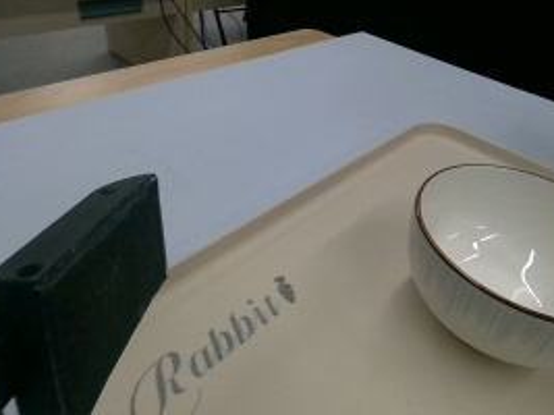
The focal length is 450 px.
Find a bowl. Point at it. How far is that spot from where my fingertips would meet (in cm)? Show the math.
Where the fingertips would meet: at (354, 196), depth ≈ 11.4 cm
Bowl: at (521, 212), depth ≈ 26.1 cm
Ahead = object depth − fingertip depth = 26.1 − 11.4 = 14.7 cm
Right of the fingertips ≈ 11.0 cm
Down from the fingertips ≈ 1.9 cm
Straight-line distance = √(ahead² + right² + down²) = √(14.7² + 11.0² + 1.9²) = 18.5 cm
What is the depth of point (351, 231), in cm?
30.0
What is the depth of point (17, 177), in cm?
30.4
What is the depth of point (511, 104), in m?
0.527
